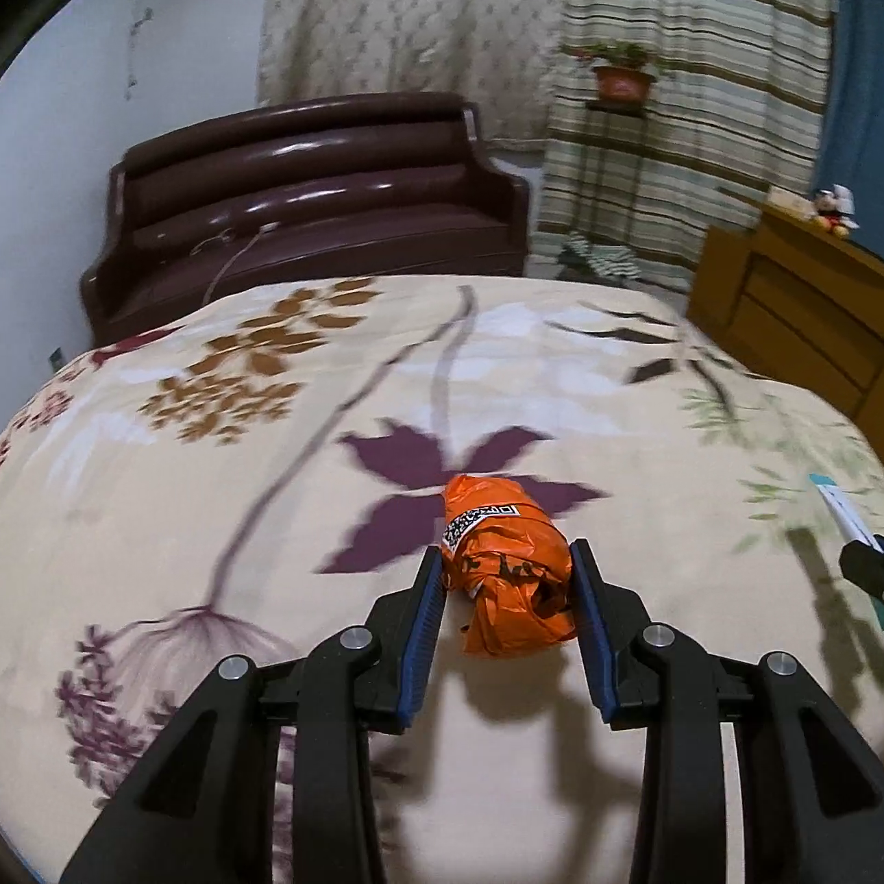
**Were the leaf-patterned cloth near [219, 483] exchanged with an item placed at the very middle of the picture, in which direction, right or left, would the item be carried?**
left

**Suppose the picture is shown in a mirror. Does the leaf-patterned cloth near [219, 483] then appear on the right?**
yes

